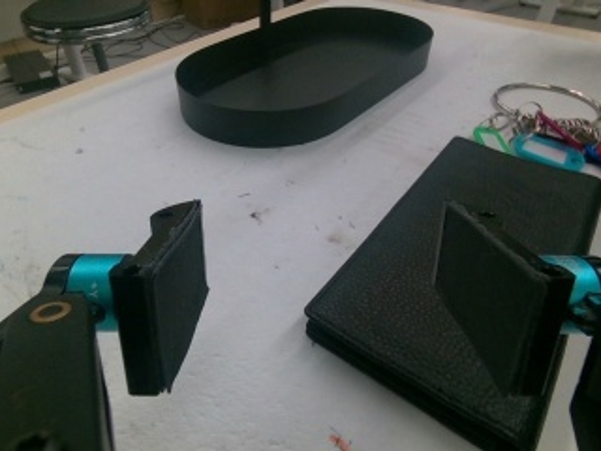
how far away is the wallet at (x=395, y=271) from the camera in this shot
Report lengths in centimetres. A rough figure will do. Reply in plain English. The wallet at (x=395, y=271) lies at roughly 19cm from the camera.
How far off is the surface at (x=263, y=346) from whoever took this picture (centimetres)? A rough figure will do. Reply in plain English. The z-distance from the camera to the surface at (x=263, y=346) is 18cm.
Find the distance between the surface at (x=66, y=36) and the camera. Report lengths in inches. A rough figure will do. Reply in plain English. The estimated depth of the surface at (x=66, y=36) from the camera is 37in.
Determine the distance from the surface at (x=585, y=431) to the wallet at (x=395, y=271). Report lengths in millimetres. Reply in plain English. The 3D distance between the surface at (x=585, y=431) and the wallet at (x=395, y=271) comes to 124mm.
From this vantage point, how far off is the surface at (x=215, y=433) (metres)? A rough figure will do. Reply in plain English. The camera sees the surface at (x=215, y=433) at a depth of 0.16m.
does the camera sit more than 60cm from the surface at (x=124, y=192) no
